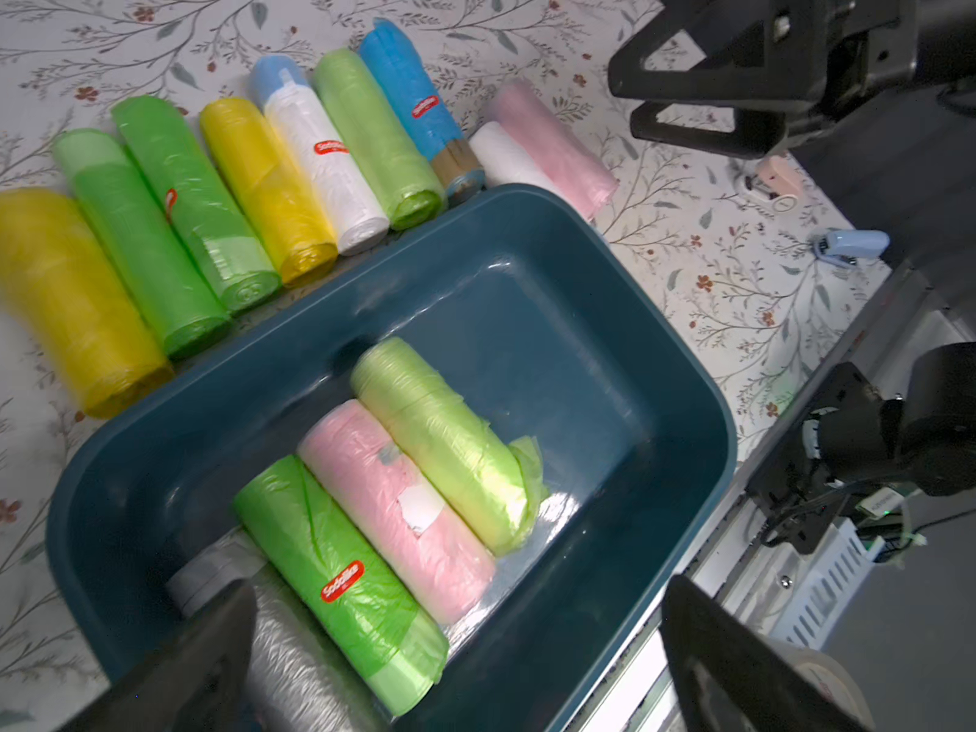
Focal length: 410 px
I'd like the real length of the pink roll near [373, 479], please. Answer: 129 mm
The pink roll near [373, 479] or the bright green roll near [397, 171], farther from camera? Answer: The bright green roll
